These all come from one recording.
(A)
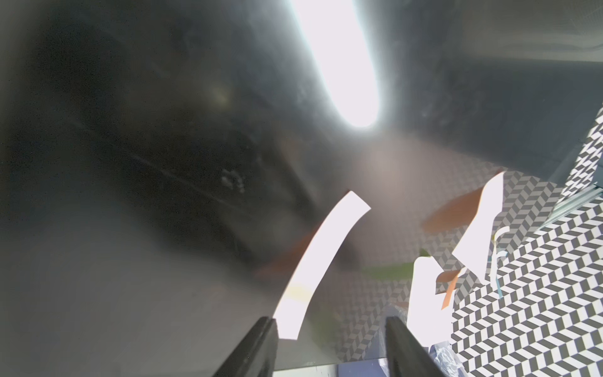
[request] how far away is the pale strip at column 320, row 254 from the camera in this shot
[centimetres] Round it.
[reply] 12 cm
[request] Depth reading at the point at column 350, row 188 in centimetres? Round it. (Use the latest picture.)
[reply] 10 cm
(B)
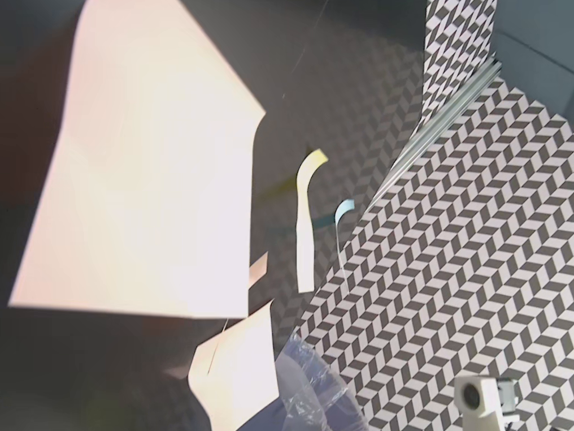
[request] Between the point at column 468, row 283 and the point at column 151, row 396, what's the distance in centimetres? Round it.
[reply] 66 cm
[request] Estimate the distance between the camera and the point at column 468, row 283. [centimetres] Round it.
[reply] 70 cm
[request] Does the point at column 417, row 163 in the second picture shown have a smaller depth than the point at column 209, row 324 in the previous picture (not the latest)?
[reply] no
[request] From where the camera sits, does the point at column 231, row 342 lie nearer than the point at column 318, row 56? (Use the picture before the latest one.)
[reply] no
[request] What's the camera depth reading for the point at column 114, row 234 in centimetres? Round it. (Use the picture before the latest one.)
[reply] 6 cm
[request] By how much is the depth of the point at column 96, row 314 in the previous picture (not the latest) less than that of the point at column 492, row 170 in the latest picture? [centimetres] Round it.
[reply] 67 cm
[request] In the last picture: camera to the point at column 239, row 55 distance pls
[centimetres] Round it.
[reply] 12 cm
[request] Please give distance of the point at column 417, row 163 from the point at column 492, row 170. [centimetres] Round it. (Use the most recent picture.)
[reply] 14 cm
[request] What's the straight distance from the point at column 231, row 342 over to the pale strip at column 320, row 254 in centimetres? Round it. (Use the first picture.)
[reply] 7 cm
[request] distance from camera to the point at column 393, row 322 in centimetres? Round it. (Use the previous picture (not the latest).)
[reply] 8 cm
